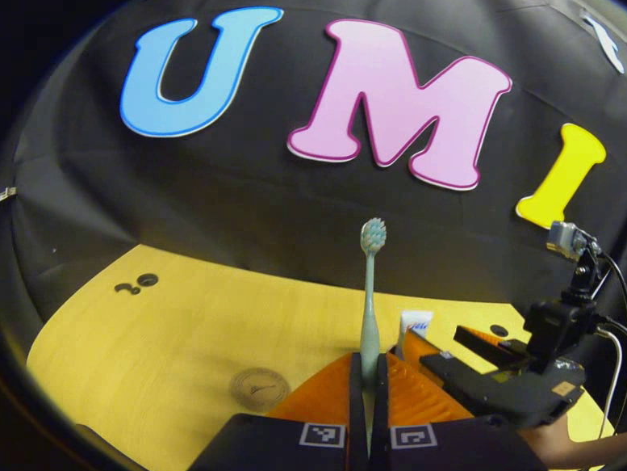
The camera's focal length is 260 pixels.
> Could you check if pixel column 495, row 250 is closer to the camera than 220 mm?
No
> Which one is more in the foreground, pixel column 238, row 119 or pixel column 422, row 235? Tell me briefly.
Pixel column 238, row 119 is the nearer one.
> What is the depth value of pixel column 449, row 220, in mm? No need to be exact. Tell me briefly.
Approximately 476 mm.
